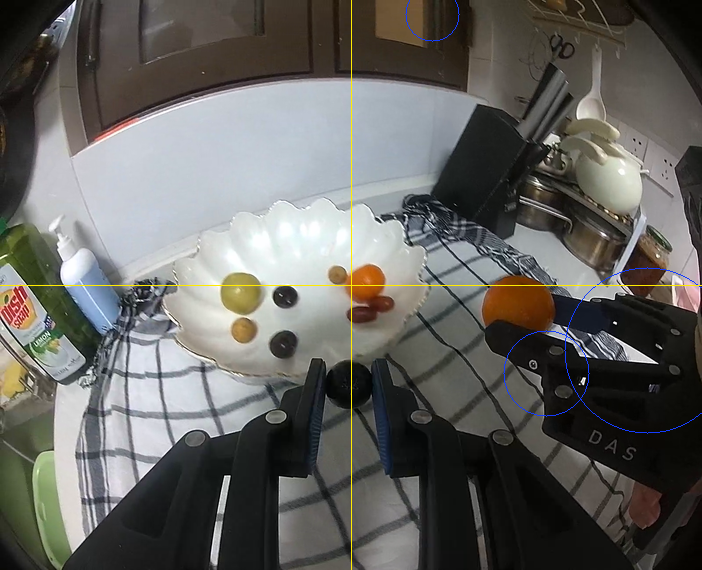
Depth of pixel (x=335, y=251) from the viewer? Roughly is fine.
about 365 millimeters
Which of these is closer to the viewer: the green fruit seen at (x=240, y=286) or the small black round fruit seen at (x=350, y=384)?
the small black round fruit
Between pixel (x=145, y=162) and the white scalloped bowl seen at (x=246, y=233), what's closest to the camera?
pixel (x=145, y=162)
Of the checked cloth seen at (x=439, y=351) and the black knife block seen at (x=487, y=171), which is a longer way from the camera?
the black knife block
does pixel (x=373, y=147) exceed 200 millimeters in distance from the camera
yes
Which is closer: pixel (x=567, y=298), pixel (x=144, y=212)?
pixel (x=567, y=298)
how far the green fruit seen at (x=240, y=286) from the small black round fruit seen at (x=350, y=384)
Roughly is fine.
about 203 millimeters
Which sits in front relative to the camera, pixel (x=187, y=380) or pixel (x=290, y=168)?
pixel (x=187, y=380)
